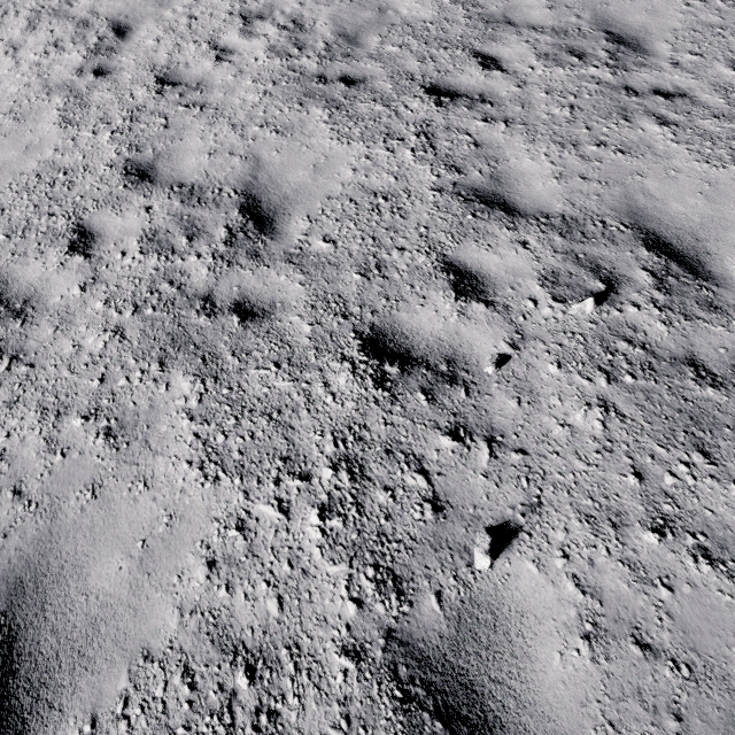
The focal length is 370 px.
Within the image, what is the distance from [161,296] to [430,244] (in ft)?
8.72

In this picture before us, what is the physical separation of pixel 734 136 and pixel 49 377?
24.4 feet

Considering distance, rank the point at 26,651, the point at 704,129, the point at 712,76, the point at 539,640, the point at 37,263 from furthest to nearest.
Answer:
the point at 712,76 > the point at 704,129 > the point at 37,263 > the point at 26,651 > the point at 539,640

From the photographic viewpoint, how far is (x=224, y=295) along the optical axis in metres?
3.48

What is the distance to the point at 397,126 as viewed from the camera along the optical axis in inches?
183

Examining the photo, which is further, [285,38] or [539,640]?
[285,38]

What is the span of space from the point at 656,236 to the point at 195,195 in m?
4.85

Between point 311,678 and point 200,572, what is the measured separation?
90 centimetres

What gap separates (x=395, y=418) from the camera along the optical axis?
2734mm

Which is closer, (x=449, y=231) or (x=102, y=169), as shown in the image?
(x=449, y=231)

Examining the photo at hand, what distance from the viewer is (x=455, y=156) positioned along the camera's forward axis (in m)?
4.28

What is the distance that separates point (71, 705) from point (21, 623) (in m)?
0.61

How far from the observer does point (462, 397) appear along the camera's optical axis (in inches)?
110

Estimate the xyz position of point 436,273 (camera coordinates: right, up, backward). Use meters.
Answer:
(0.65, 0.88, -3.45)

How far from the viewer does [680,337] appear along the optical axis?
295 cm

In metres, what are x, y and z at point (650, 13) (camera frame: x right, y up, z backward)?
(4.27, 5.35, -5.55)

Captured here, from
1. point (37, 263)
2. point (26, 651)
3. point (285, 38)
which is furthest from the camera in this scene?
point (285, 38)

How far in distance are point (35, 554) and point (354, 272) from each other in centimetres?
318

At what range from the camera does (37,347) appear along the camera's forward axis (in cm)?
332

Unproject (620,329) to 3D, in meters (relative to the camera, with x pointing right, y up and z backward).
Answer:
(2.08, 0.32, -3.03)

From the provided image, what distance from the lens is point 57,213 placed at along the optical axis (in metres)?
4.30

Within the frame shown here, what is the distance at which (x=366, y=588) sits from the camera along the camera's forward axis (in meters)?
2.21

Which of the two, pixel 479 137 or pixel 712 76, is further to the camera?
pixel 712 76
